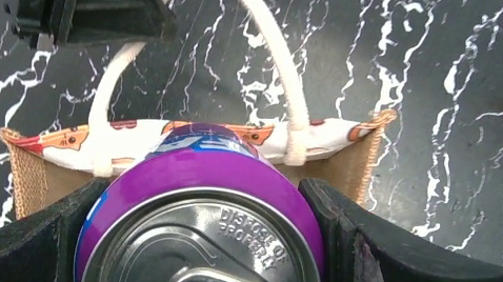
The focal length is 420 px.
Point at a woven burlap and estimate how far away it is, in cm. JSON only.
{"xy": [43, 182], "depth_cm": 23.9}
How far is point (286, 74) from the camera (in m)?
0.21
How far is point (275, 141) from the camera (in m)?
0.23
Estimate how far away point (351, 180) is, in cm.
22.5
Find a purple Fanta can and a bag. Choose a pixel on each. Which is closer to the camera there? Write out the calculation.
Purple Fanta can: at (200, 252), depth ~ 9.7 cm
Bag: at (333, 150), depth ~ 23.2 cm
Depths: 9.7 < 23.2
Answer: purple Fanta can
